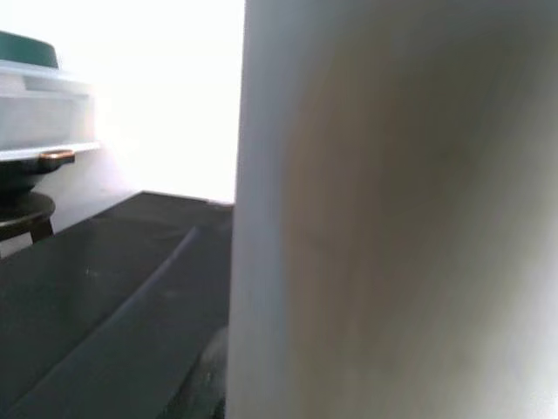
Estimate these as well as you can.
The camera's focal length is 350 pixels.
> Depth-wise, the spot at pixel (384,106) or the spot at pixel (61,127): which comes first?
the spot at pixel (384,106)
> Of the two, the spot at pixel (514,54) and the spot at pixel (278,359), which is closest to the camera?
the spot at pixel (514,54)
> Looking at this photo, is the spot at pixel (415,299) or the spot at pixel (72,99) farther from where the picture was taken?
the spot at pixel (72,99)
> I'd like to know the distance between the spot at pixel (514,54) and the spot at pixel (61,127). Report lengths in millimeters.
about 757 mm
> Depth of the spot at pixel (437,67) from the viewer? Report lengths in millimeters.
about 61 mm
